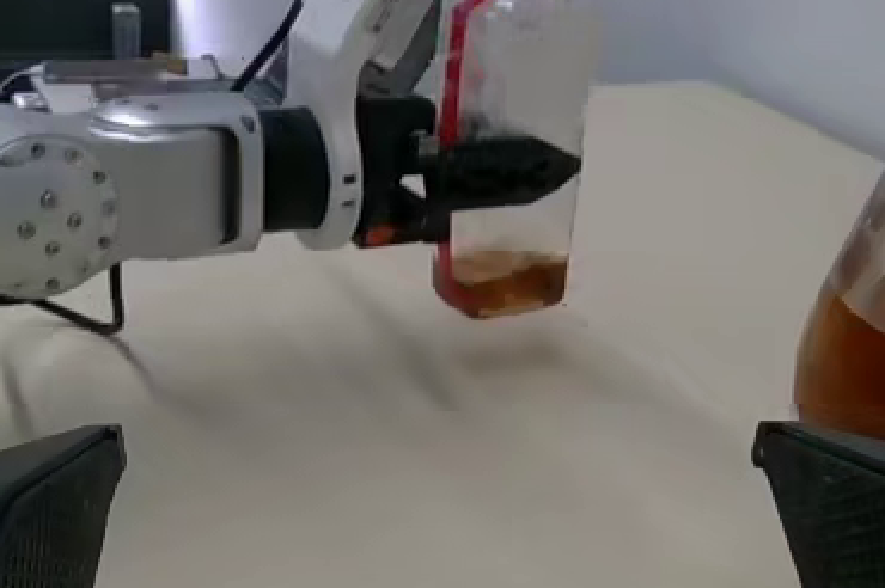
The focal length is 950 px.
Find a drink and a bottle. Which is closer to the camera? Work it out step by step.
Drink: at (489, 283), depth ≈ 41.5 cm
Bottle: at (520, 53), depth ≈ 36.4 cm
Comparison: 36.4 < 41.5
Closer: bottle
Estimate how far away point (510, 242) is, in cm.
40.6
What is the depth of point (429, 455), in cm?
38.5
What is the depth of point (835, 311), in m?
0.231
